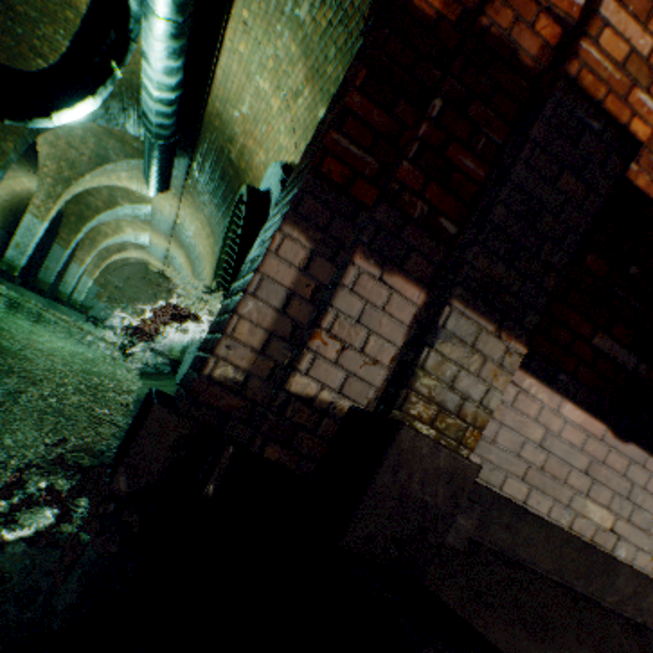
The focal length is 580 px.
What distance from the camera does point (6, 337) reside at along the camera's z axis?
7337 millimetres

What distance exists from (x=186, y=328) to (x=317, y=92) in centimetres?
1325

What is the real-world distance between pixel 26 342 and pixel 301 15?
5.28m

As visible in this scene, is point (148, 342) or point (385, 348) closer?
point (385, 348)

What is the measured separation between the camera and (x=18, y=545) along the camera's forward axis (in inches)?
54.2

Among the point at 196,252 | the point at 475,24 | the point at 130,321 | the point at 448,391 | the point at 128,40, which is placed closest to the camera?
the point at 448,391

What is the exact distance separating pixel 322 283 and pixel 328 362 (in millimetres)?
357

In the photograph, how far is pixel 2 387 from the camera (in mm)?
4119

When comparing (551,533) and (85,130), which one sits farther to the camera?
(85,130)

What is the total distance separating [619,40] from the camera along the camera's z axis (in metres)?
2.54

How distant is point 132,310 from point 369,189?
1391 inches

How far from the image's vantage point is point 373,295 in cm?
233

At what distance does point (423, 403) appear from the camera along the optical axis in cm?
230

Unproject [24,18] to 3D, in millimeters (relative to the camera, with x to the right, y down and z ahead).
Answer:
(-4968, -4950, 10491)

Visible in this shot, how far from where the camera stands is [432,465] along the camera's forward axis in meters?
1.85

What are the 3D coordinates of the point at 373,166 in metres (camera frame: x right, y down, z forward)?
(0.20, -0.64, 2.52)

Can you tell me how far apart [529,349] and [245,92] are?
25.1 ft

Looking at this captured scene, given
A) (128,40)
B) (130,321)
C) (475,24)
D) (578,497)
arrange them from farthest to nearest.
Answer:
(130,321) > (128,40) > (578,497) > (475,24)

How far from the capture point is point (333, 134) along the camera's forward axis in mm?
2471

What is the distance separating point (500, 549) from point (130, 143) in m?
14.6

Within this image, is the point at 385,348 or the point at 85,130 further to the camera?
the point at 85,130

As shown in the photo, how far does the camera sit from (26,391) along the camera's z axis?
3706mm

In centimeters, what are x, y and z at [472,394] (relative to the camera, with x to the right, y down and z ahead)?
(61, 29, 236)
